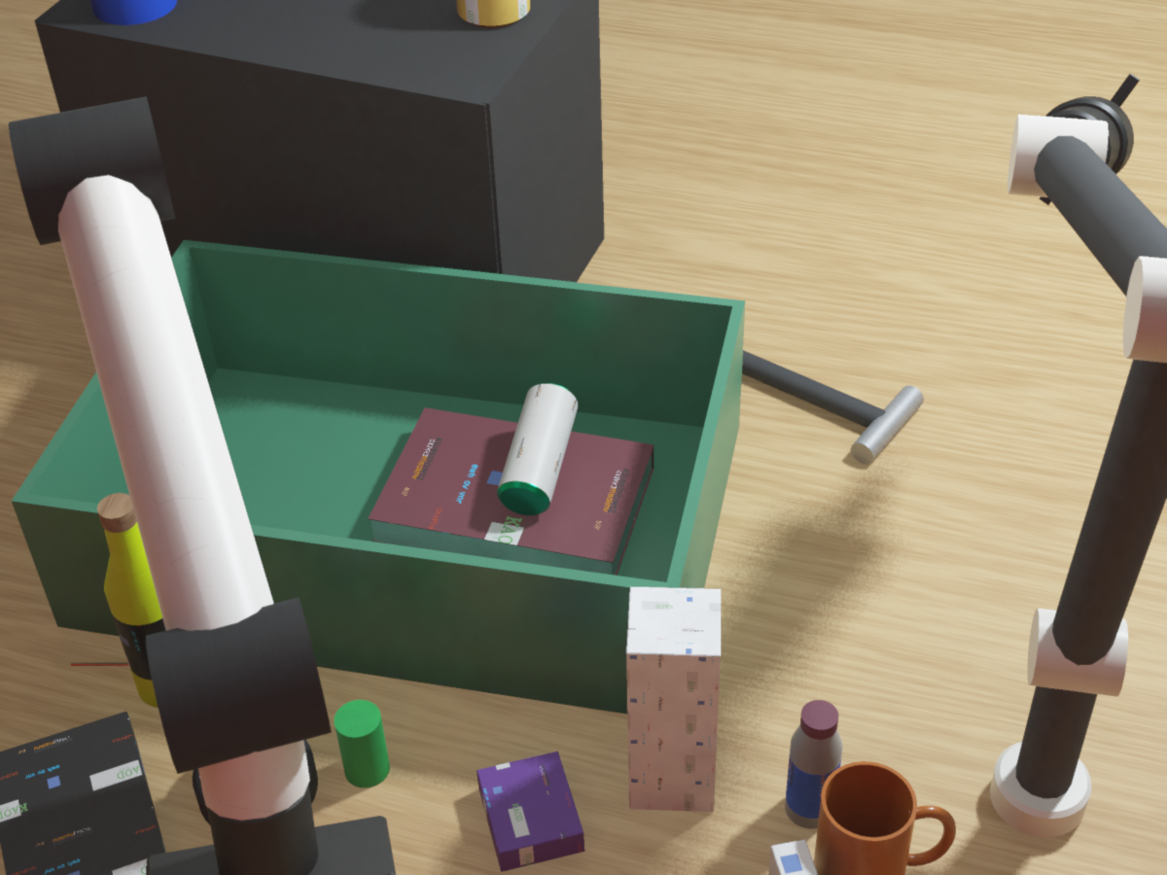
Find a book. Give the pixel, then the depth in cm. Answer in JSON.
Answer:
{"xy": [472, 515], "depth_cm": 163.0}

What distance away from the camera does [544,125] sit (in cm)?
174.0

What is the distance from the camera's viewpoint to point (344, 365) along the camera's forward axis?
1.816 meters

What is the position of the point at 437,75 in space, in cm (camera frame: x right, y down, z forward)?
(-14.4, -35.7, 162.9)

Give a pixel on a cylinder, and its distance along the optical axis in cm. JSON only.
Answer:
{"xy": [362, 743], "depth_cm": 139.7}

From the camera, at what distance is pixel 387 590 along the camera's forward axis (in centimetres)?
144.4

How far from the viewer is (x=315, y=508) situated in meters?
1.691

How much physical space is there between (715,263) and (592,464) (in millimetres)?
412

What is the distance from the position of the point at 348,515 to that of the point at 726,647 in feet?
1.357

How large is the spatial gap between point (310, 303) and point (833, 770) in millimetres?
769

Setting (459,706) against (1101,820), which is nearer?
(1101,820)

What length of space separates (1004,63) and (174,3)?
1.162 metres

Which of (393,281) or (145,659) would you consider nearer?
(145,659)

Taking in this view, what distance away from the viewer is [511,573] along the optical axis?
139.4 cm

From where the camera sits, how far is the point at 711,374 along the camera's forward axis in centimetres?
171.4

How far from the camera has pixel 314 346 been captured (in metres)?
1.807

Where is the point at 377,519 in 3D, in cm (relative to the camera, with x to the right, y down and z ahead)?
(-20.2, 8.1, 162.9)

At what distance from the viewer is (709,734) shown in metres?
1.338

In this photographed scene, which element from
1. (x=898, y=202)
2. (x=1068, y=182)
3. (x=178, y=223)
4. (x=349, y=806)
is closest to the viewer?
(x=1068, y=182)
